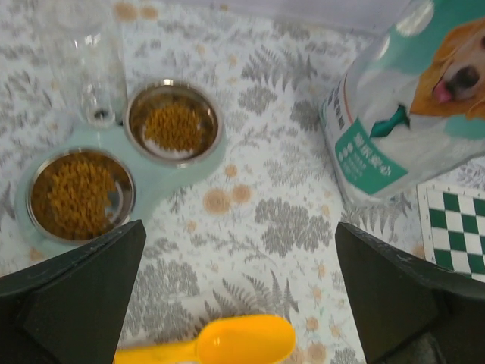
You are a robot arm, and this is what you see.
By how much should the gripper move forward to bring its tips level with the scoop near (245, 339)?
Roughly 33 millimetres ahead of the tips.

